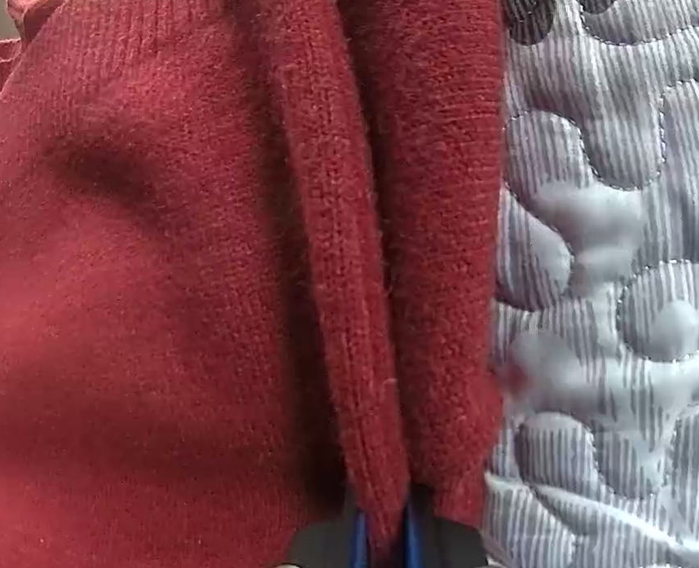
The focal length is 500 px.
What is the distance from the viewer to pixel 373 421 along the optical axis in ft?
0.302

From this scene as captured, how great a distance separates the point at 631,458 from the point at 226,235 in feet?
0.339

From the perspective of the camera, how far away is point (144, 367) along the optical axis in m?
0.132

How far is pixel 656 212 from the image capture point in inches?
3.21

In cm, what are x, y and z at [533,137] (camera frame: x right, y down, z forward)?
(3.7, -3.1, 9.5)

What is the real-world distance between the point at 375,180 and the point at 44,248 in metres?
0.144

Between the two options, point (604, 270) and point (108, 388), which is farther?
point (108, 388)

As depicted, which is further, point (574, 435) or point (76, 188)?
point (76, 188)

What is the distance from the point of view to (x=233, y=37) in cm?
12.1

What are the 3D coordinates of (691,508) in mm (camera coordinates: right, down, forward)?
(66, 41, 72)

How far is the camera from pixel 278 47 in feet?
0.354

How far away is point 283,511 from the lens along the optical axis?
114 millimetres

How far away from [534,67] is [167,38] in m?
0.104

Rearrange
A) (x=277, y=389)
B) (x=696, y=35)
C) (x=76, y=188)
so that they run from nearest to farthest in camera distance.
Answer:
(x=696, y=35) < (x=277, y=389) < (x=76, y=188)

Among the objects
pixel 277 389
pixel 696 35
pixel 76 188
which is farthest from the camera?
pixel 76 188

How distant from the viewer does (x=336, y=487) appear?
108mm

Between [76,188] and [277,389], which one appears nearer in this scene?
[277,389]

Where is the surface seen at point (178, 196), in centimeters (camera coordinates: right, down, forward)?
(-4.5, -2.4, 12.7)

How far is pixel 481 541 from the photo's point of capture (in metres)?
0.080

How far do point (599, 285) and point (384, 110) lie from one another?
2.17 inches

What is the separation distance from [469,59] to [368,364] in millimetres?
64

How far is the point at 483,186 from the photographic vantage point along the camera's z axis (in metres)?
0.093

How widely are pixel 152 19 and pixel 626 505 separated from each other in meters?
0.182
